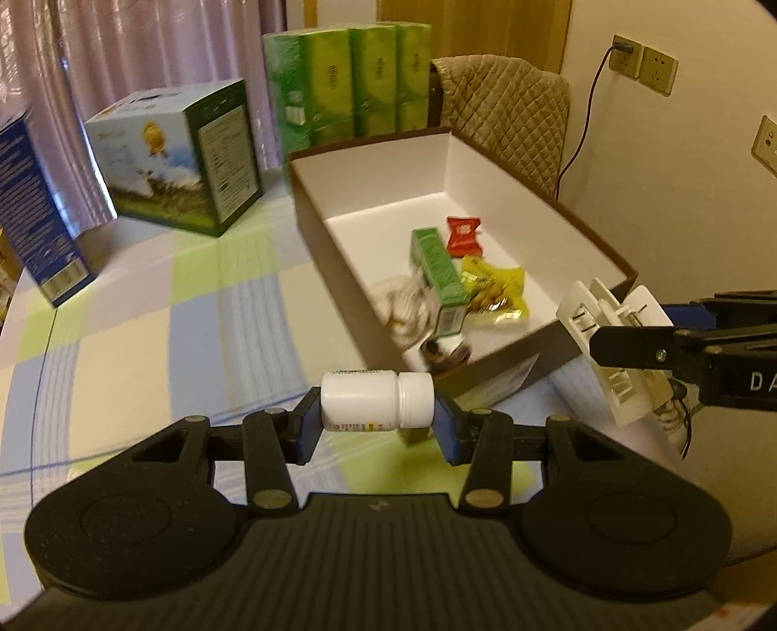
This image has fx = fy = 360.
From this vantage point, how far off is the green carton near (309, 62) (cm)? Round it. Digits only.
36
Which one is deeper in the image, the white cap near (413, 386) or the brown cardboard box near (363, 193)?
brown cardboard box
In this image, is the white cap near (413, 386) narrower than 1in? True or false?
true
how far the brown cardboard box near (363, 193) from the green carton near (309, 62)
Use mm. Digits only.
205
